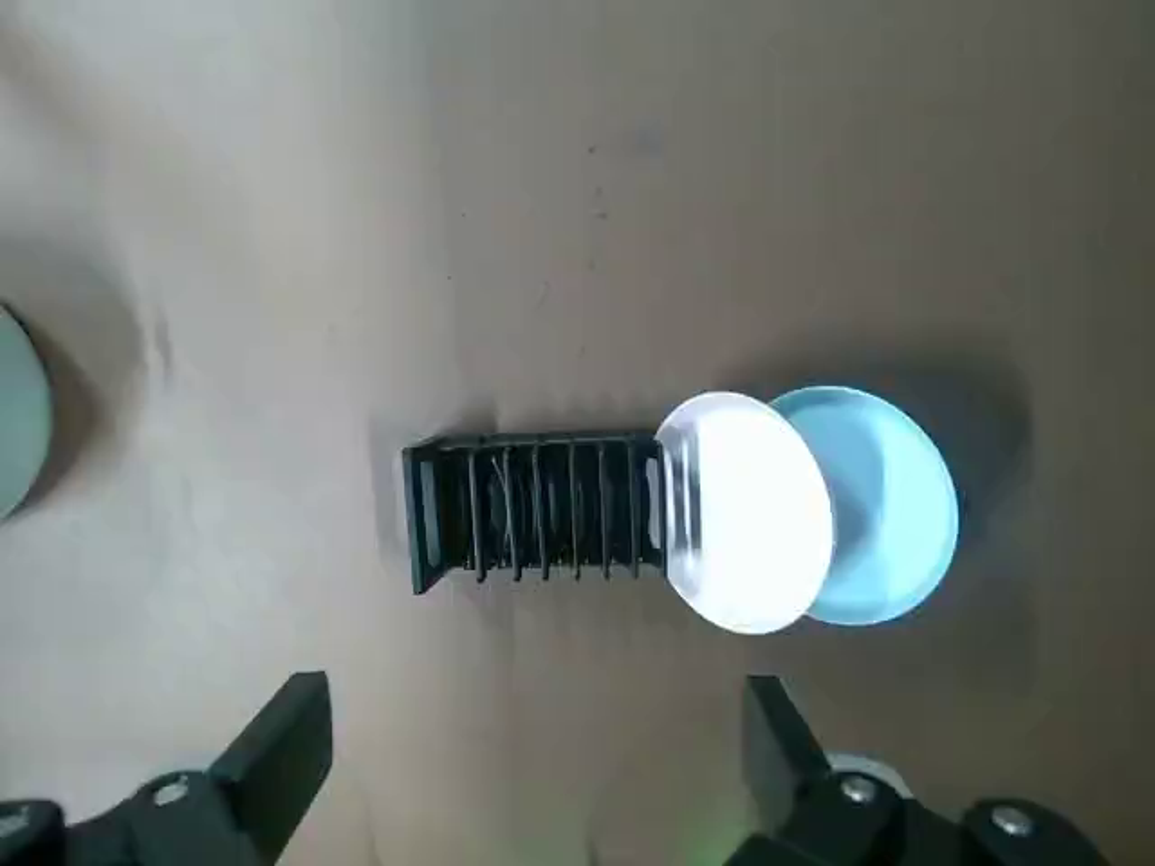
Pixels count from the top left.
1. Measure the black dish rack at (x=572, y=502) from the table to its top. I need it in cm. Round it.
7 centimeters
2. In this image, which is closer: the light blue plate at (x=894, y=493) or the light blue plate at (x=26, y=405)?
the light blue plate at (x=894, y=493)
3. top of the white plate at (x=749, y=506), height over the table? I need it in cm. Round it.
13 centimeters
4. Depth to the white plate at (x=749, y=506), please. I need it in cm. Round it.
55 centimeters
